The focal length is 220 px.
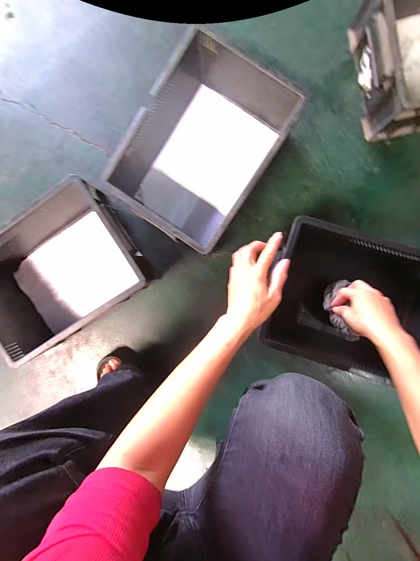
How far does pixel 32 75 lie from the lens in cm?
55.3

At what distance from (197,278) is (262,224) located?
19.9 centimetres

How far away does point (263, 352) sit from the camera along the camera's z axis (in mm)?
540

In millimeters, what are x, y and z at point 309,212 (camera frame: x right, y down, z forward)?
(219, -151, 497)

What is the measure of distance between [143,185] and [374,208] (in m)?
0.519

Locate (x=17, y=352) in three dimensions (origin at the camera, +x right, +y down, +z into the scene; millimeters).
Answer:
(-406, 152, 475)

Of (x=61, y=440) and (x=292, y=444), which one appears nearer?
(x=292, y=444)

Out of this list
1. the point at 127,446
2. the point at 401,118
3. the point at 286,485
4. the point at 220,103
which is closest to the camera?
the point at 286,485

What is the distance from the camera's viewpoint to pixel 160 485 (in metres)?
0.245

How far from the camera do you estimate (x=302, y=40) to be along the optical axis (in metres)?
0.495

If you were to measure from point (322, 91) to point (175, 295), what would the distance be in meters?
0.558

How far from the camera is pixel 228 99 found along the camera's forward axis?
507 mm

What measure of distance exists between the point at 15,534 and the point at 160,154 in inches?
23.11

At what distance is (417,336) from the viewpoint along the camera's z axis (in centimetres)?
46.2

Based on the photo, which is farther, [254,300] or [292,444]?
[254,300]

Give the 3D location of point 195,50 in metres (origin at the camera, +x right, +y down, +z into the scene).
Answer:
(-0.030, -0.454, 0.445)

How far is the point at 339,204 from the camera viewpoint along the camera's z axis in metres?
0.469

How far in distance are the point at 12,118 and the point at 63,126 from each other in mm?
138

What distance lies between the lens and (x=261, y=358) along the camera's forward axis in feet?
1.769

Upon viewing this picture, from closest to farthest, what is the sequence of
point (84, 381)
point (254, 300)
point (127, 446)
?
point (127, 446), point (254, 300), point (84, 381)

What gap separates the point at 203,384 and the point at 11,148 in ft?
2.391

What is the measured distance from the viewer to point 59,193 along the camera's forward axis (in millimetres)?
443

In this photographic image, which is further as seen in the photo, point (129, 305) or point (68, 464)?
point (129, 305)
